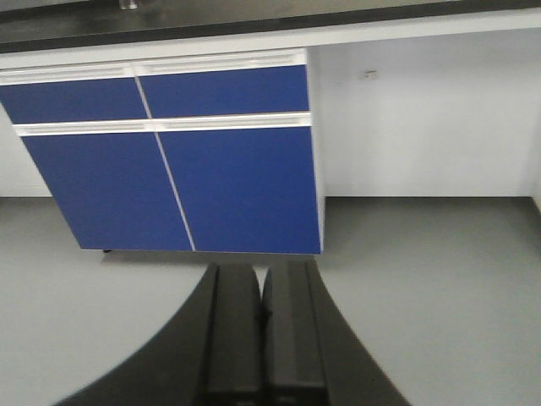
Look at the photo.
Camera-to-spot at (386, 296) range? (Unit: centimetres) Format: JSON -> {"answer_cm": 113.7}
How far is the spot at (412, 357) from me, looking through this camera? (Unit: centimetres) Format: JSON -> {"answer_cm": 99.2}
From this vantage point, how far off is the spot at (421, 265)? (Unit: centimetres) Format: JSON -> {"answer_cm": 120.7}
Report the depth value at the spot at (13, 109). (Unit: centimetres) Format: JSON -> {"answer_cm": 108.6}
